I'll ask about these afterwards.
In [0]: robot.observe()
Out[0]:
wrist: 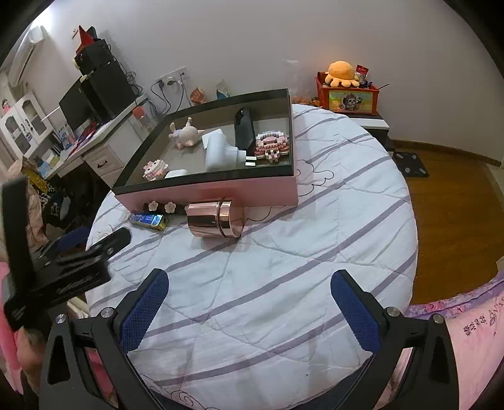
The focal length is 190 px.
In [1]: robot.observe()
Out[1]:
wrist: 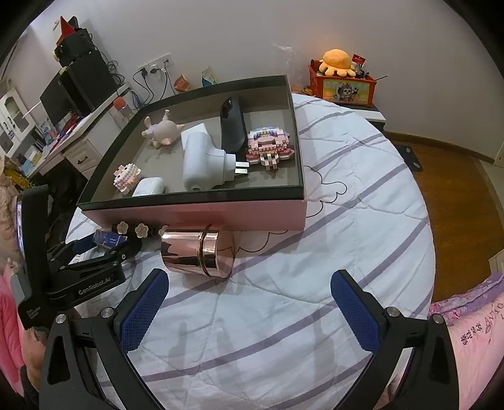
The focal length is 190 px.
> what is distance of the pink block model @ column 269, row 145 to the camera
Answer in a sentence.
The pink block model @ column 269, row 145 sits about 19.9 cm away.
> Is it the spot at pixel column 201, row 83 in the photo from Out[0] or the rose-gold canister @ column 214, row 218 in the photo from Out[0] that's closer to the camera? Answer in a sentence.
The rose-gold canister @ column 214, row 218 in the photo from Out[0] is in front.
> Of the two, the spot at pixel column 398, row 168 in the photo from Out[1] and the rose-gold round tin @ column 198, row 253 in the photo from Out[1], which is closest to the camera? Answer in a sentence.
That would be the rose-gold round tin @ column 198, row 253 in the photo from Out[1].
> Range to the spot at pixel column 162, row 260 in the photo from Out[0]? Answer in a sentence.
The spot at pixel column 162, row 260 in the photo from Out[0] sits about 22.3 cm away.
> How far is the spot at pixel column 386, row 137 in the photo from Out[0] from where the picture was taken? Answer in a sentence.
It's 78.0 cm away.
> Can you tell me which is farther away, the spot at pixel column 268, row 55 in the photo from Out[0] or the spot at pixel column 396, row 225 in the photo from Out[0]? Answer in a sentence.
That's the spot at pixel column 268, row 55 in the photo from Out[0].
